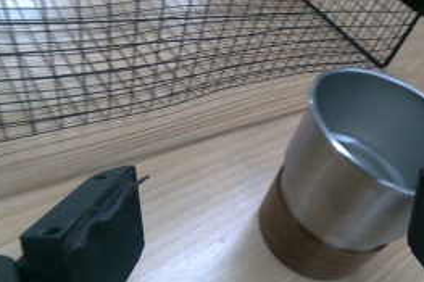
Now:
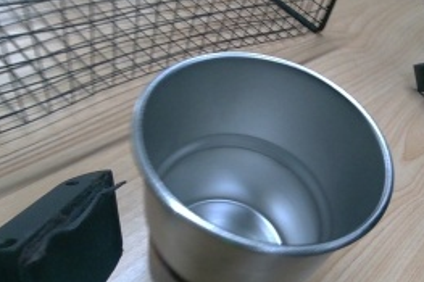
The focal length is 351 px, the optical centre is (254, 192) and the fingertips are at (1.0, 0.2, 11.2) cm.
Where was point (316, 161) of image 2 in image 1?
[405, 160]
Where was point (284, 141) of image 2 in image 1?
[380, 142]
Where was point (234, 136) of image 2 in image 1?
[343, 134]
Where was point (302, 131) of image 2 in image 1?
[398, 133]
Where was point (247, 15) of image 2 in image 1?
[325, 46]
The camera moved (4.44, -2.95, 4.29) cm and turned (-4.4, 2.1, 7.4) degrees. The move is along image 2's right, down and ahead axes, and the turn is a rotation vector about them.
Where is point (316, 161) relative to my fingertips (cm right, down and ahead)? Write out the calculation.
Same point in image 1: (405, 160)
Lens distortion: small
Without the rotation = (405, 160) rotated by (4.4, -2.1, -7.4) degrees = (385, 115)
Disparity in x = 385 - 316 = 69 px
Pixels from centre = 385 - 254 = 131 px
Depth = (focal length * move right - pixels from centre * move ahead) / disparity = (351 * 4.44 - 131 * 4.29) / 69 = (1558.44 - 561.99) / 69 = 996.45 / 69 = 14.4 cm
Right of the camera = (x - centre x) * depth / focal length = (316 - 254) * 14.4 / 351 = 2.5 cm
Down from the camera = (y - centre y) * depth / focal length = (161 - 192) * 14.4 / 351 = -1.3 cm
Offset = (right, down, depth) - fingertips = (2.5, -1.3, 14.4) - (1.0, 0.2, 11.2) = (1.5, -1.5, 3.2) cm
Would closing now pinch that exact spot? no
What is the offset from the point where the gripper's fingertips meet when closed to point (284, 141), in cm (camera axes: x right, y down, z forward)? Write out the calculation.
Same point in image 1: (380, 142)
Lens distortion: small
Without the rotation = (380, 142) rotated by (4.4, -2.1, -7.4) degrees = (358, 100)
Disparity in x = 358 - 284 = 74 px
Pixels from centre = 358 - 254 = 104 px
Depth = (focal length * move right - pixels from centre * move ahead) / disparity = (351 * 4.44 - 104 * 4.29) / 74 = (1558.44 - 446.16) / 74 = 1112.28 / 74 = 15.0 cm
Right of the camera = (x - centre x) * depth / focal length = (284 - 254) * 15.0 / 351 = 1.3 cm
Down from the camera = (y - centre y) * depth / focal length = (141 - 192) * 15.0 / 351 = -2.2 cm
Offset = (right, down, depth) - fingertips = (1.3, -2.2, 15.0) - (1.0, 0.2, 11.2) = (0.3, -2.4, 3.8) cm
Would closing now pinch that exact spot? no
